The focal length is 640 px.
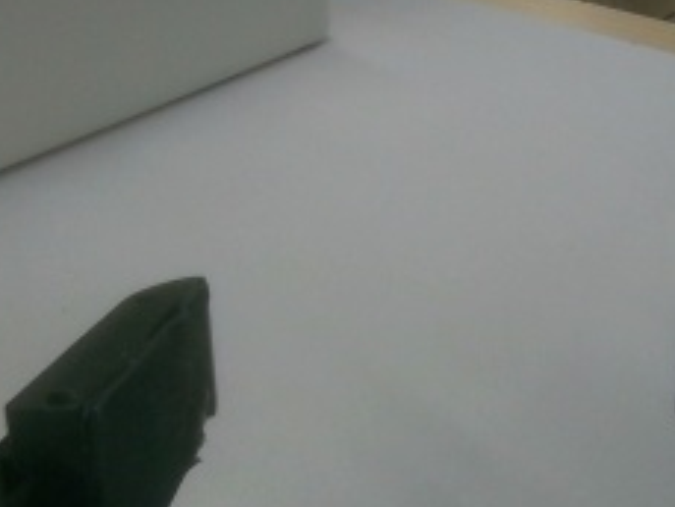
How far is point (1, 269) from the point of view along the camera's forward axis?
0.945 ft

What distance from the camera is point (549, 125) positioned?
13.03 inches

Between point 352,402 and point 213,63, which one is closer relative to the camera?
point 352,402

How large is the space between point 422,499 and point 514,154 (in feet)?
0.619

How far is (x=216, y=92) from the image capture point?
1.301 feet

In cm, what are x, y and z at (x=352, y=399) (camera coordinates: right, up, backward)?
(0.5, -4.9, -21.4)

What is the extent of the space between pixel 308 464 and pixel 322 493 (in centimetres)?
1.2

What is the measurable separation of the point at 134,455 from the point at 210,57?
0.344 metres

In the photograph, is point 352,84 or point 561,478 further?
point 352,84

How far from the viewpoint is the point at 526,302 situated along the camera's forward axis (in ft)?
0.782

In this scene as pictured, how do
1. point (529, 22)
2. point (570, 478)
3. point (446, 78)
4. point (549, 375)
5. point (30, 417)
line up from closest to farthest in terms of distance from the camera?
point (30, 417)
point (570, 478)
point (549, 375)
point (446, 78)
point (529, 22)

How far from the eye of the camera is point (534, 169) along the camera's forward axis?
30.3 cm

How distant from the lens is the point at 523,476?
185 millimetres

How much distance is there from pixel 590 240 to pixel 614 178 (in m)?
0.049

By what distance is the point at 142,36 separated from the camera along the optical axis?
0.354 m

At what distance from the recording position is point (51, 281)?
278mm

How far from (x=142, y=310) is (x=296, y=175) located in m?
0.238

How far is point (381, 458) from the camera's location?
7.69 inches

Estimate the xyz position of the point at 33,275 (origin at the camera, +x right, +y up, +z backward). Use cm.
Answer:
(-12.9, -1.0, -28.3)

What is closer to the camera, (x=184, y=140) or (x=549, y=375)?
(x=549, y=375)

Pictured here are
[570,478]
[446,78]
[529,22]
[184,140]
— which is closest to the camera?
[570,478]

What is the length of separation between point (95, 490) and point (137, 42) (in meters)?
0.329

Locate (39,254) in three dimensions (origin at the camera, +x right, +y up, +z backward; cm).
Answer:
(-13.1, -0.1, -29.4)
